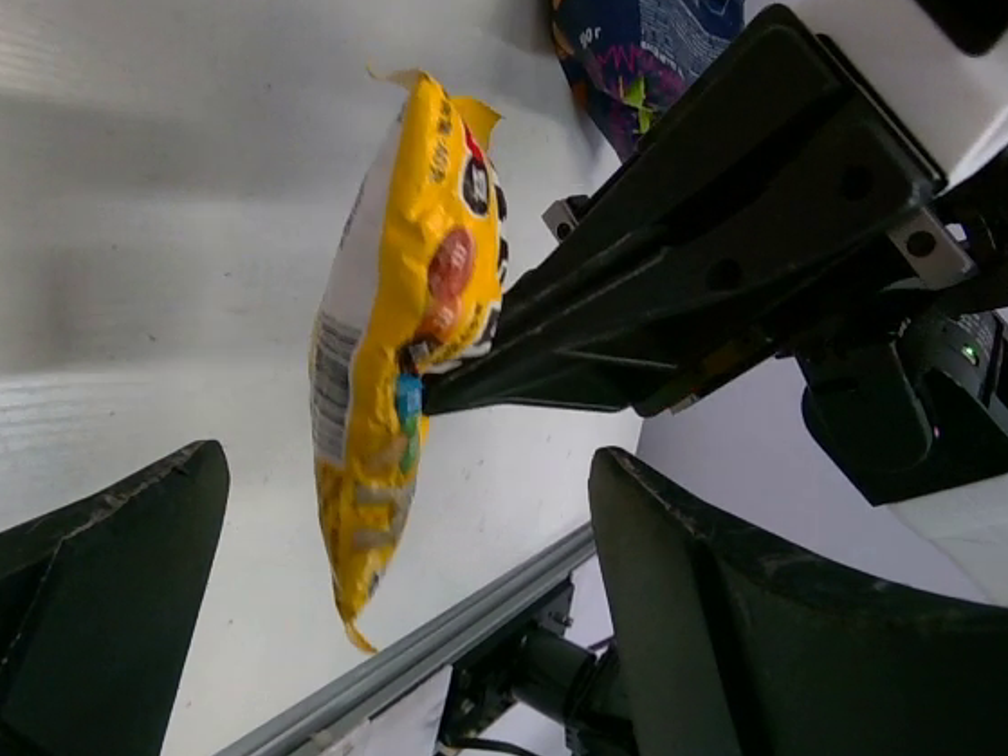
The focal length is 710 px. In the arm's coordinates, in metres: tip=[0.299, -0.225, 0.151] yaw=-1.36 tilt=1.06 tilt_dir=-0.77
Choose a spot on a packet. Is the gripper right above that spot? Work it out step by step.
Packet: at (399, 338)
Where the gripper would land: (389, 454)
Error right in the picture ≈ 0.001 m
Error up in the picture ≈ 0.026 m
Picture right, in the arm's axes = (cos(yaw), sin(yaw)) = (cos(-1.36), sin(-1.36)) = (0.209, -0.978)
Picture up, in the arm's axes = (-sin(yaw), cos(yaw)) = (0.978, 0.209)
Move = error right × picture right + error up × picture up = 0.001 × (0.209, -0.978) + 0.026 × (0.978, 0.209) = (0.026, 0.004) m
New position = tip + move = (0.299, -0.225) + (0.026, 0.004) = (0.325, -0.221) m
Distance to move = √(0.026² + 0.004²) = 0.026 m
Lined up (within 0.02 m)? 0.026 ≥ 0.02, so no
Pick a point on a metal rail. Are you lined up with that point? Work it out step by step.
Metal rail: at (390, 672)
Where the gripper would land: (389, 454)
Error right in the picture ≈ 0.165 m
Error up in the picture ≈ -0.264 m
Picture right, in the arm's axes = (cos(yaw), sin(yaw)) = (cos(-1.36), sin(-1.36)) = (0.209, -0.978)
Picture up, in the arm's axes = (-sin(yaw), cos(yaw)) = (0.978, 0.209)
Move = error right × picture right + error up × picture up = 0.165 × (0.209, -0.978) + (-0.264) × (0.978, 0.209) = (-0.224, -0.217) m
New position = tip + move = (0.299, -0.225) + (-0.224, -0.217) = (0.075, -0.442) m
Distance to move = √((-0.224)² + (-0.217)²) = 0.312 m
Lined up (within 0.02 m)? 0.312 ≥ 0.02, so no
